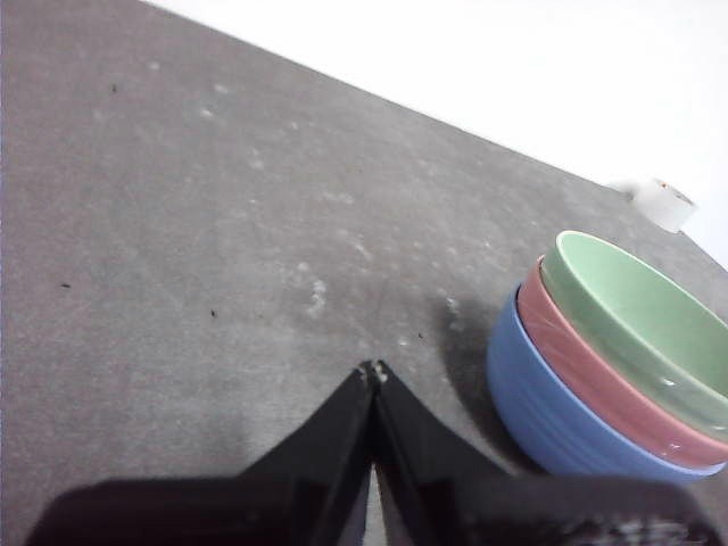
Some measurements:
> hey which is nearer the gripper tips, the blue bowl near column 562, row 435 or the green bowl near column 658, row 336?
the blue bowl
> The red bowl near column 587, row 374 sideways from the fingers: how far? A rough figure will do.
right: 10 centimetres
> Would moving the gripper 20 centimetres in its pointing direction leave it still before the red bowl near column 587, row 374? Answer yes or no.
no
